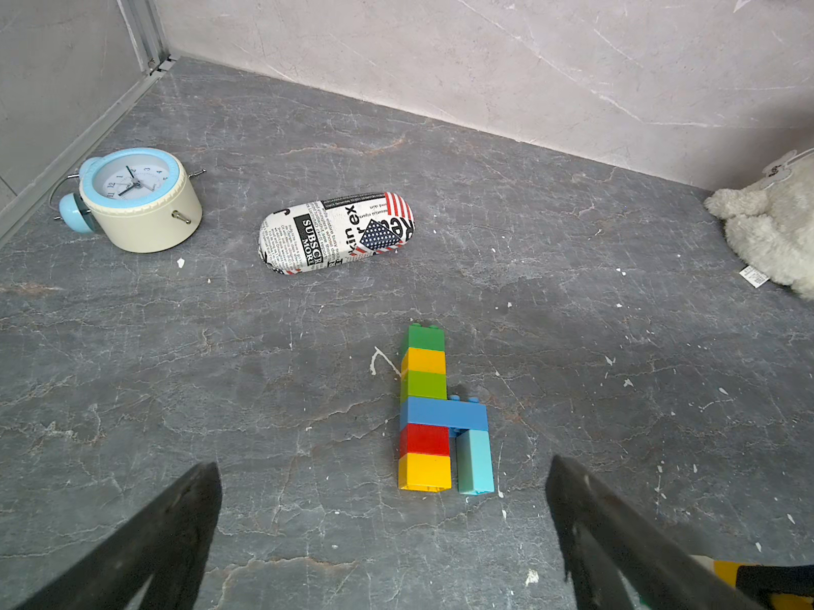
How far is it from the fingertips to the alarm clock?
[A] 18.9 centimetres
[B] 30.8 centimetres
[B] 30.8 centimetres
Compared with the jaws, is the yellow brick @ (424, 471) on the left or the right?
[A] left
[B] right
[B] right
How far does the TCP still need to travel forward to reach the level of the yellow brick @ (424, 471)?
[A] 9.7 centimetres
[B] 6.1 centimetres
[A] 9.7 centimetres
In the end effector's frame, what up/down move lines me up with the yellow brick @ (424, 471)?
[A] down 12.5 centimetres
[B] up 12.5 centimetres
[A] down 12.5 centimetres
